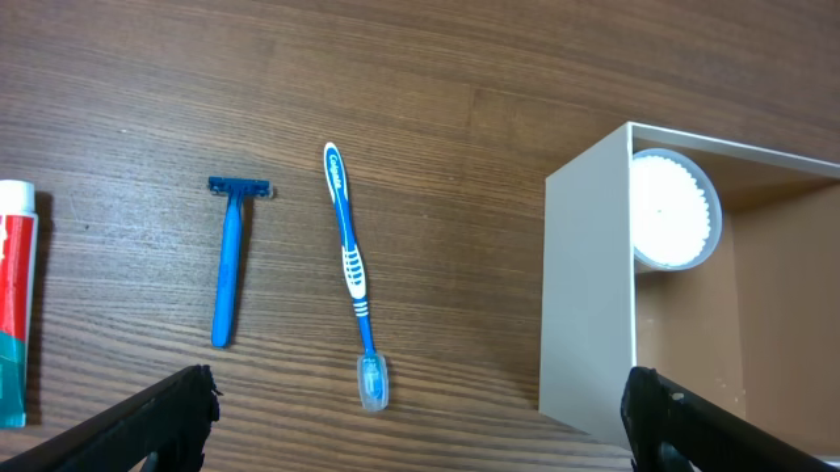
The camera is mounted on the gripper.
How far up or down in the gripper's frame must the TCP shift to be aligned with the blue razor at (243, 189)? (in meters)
0.025 m down
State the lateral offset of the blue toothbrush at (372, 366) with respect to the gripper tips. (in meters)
0.031 m to the left
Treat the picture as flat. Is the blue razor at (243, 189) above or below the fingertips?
Above
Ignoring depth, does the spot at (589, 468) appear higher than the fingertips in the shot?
No
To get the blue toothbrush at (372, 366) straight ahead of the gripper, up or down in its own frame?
Down
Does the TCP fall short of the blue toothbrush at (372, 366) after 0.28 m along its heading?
No
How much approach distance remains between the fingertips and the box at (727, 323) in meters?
Roughly 0.219 m
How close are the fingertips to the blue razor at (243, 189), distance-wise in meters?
Roughly 0.237 m
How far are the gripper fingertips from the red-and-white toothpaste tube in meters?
Roughly 0.289 m
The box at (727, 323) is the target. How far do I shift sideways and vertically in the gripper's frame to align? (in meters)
0.260 m to the right / 0.150 m down
